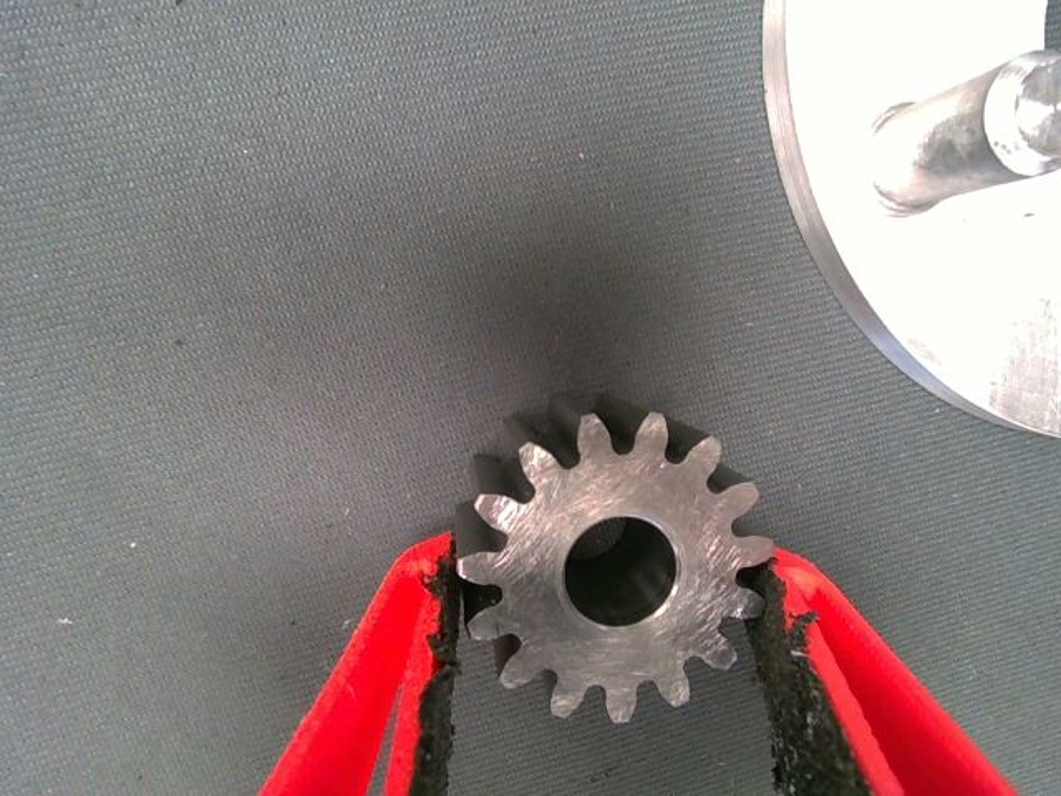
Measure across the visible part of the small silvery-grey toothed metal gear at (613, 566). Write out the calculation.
Actual size ≈ 3.7 cm
Endpoints: (519, 450), (687, 657)
Size in pixels = √((687 - 519)² + (657 - 450)²) = 267 px
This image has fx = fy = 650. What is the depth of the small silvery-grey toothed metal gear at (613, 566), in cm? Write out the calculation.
Depth = focal length × actual size / size in pixels = 650 × 3.7 / 267 = 9.0 cm
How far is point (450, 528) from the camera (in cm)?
10.3
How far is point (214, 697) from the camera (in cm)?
10.1
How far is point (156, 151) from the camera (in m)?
0.091
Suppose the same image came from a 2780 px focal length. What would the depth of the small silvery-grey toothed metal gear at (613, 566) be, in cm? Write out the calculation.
Depth = focal length × actual size / size in pixels = 2780 × 3.7 / 267 = 38.5 cm
